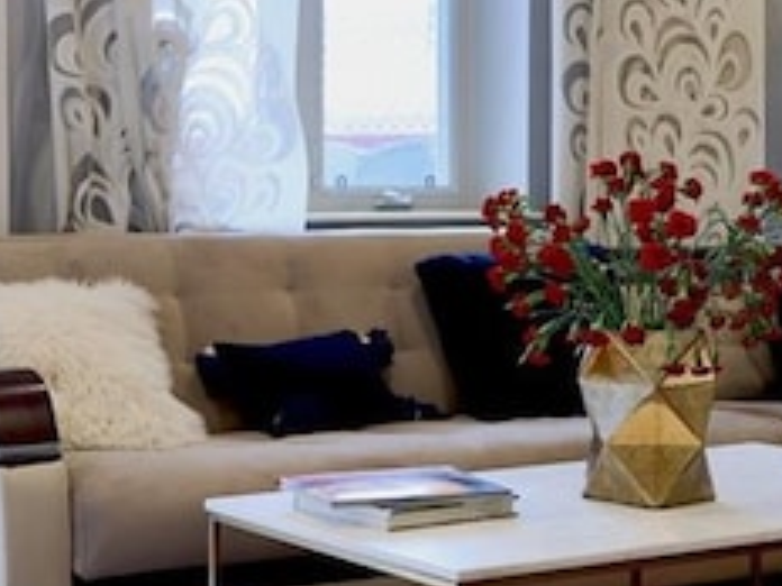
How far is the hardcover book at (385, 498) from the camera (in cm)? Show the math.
Edge pixels: (292, 505), (515, 492)
Real size ≈ 33.5 cm
Apparent size = √((515 - 292)² + (505 - 492)²) = 223 px
Focal length ≈ 1790 px
Distance from the camera = focal length × real size / apparent size = 1790 × 33.5 / 223 = 268.9 cm
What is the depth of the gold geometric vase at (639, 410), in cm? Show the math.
Edge pixels: (653, 334), (652, 509)
Real size ≈ 27.4 cm
Apparent size = √((653 - 652)² + (509 - 334)²) = 175 px
Distance from the camera = focal length × real size / apparent size = 1790 × 27.4 / 175 = 280.3 cm
